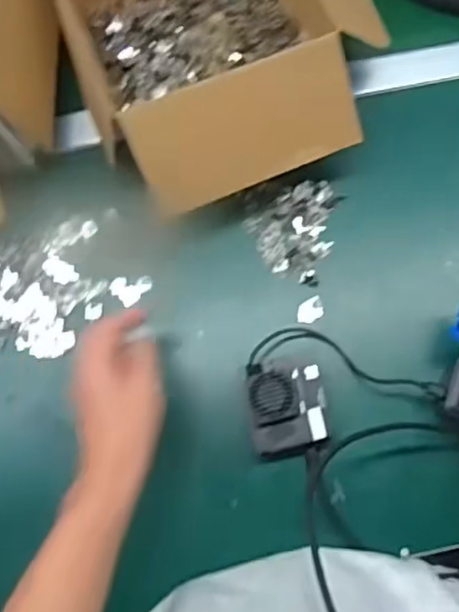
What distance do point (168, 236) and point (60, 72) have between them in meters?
0.206

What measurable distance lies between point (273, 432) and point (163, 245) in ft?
0.691

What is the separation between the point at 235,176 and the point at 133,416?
224 mm

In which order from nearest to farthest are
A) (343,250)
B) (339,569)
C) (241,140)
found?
(339,569) → (241,140) → (343,250)

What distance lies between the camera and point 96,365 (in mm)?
507

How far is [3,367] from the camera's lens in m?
0.631

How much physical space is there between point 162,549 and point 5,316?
25.8cm

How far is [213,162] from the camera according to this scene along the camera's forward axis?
55.9cm

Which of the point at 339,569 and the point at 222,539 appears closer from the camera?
the point at 339,569

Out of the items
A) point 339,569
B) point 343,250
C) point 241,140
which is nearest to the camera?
point 339,569

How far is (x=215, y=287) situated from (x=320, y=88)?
0.704 feet

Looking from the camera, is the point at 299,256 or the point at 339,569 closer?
the point at 339,569

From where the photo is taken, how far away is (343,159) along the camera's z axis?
62.8 cm

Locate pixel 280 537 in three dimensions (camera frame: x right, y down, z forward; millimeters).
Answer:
(45, 194, 561)

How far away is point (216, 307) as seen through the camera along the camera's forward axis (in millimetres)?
628

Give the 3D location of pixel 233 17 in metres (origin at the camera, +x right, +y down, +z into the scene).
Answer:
(0.004, -0.318, 0.680)

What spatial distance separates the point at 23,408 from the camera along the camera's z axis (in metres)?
0.617

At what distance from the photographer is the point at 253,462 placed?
1.931 feet

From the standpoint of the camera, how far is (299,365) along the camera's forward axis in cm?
57.5

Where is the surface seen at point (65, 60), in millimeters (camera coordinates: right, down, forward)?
(-168, -253, 652)

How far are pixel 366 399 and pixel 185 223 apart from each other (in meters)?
0.242

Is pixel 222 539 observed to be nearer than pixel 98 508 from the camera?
No

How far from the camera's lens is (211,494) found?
23.28 inches
